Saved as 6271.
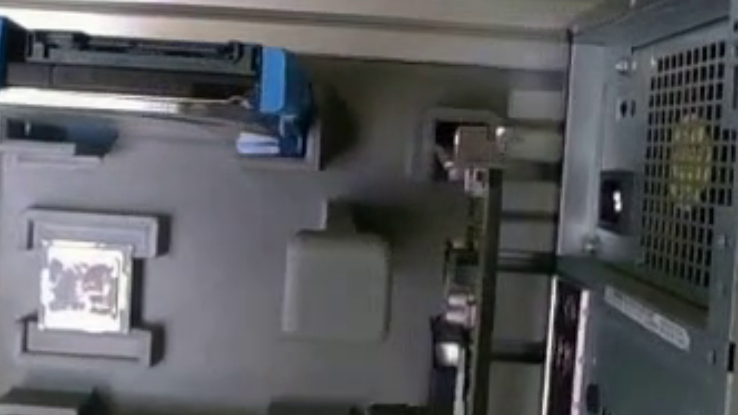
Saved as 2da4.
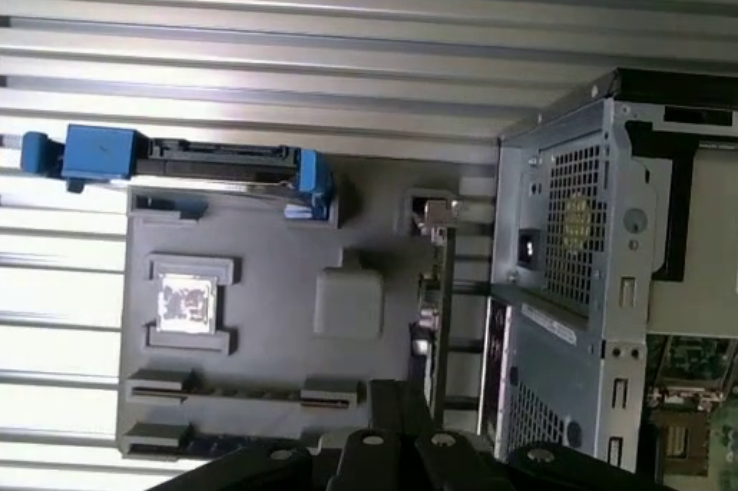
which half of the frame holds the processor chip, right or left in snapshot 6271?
left
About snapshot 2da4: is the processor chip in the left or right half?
left
